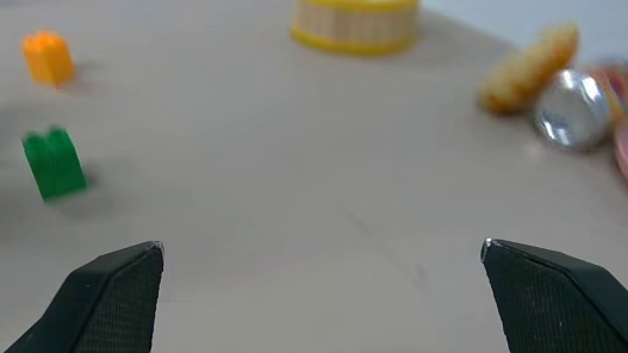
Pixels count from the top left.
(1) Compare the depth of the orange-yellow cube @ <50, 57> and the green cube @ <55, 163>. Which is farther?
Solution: the orange-yellow cube
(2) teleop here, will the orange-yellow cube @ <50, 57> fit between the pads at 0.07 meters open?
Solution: yes
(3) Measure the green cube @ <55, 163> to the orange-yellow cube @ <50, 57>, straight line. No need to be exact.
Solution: about 8 inches
